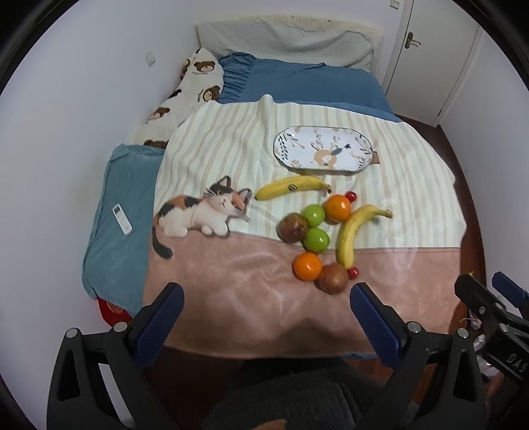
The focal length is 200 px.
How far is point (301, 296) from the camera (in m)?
0.419
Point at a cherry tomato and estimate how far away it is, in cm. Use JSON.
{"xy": [353, 272], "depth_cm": 41.9}
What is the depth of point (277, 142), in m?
0.552
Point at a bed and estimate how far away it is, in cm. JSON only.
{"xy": [298, 83], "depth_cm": 116.7}
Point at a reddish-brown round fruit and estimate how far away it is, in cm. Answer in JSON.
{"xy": [333, 278], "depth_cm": 40.4}
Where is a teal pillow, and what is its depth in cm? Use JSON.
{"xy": [109, 248], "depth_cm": 70.3}
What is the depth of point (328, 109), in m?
0.583
